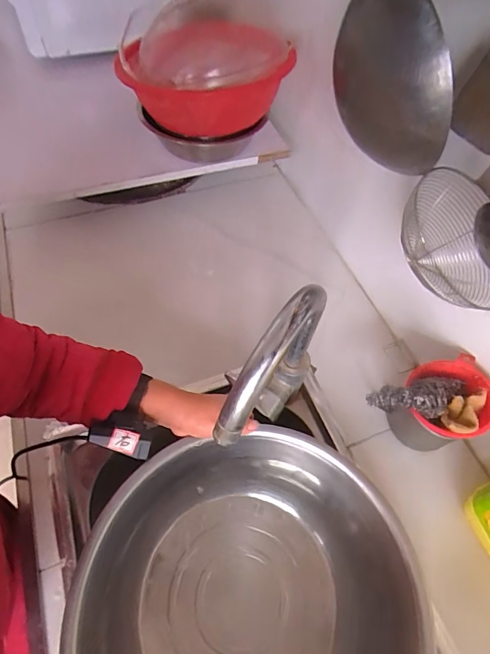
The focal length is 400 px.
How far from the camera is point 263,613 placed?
50.4cm

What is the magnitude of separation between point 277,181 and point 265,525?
0.663 m

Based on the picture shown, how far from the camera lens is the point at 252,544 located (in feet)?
1.770

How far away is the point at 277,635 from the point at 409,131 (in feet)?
1.955

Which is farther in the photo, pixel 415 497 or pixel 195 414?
pixel 415 497

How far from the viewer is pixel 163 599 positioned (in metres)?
0.483

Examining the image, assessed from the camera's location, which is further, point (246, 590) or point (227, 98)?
point (227, 98)

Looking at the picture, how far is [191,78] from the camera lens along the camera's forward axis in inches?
22.77

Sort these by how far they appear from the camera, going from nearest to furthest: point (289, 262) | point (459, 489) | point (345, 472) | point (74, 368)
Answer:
point (74, 368)
point (345, 472)
point (459, 489)
point (289, 262)

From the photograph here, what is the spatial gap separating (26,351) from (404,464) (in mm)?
544

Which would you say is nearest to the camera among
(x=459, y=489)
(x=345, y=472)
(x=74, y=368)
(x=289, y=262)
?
(x=74, y=368)

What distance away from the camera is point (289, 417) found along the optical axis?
606 mm

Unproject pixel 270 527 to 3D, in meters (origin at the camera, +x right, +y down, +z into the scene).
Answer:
(0.035, 0.272, 0.549)

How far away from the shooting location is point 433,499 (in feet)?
1.958

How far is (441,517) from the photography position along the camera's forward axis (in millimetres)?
586

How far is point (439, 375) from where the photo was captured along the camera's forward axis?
1.744 ft

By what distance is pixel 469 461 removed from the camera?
1.866 ft

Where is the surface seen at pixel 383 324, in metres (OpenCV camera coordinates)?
(0.237, -0.004, 0.690)

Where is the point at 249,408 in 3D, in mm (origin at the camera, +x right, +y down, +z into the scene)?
(4, 64, 315)

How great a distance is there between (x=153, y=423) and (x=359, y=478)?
257mm

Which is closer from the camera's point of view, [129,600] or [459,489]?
[129,600]

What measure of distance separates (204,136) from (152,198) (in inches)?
8.64

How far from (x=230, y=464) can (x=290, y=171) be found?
597 mm
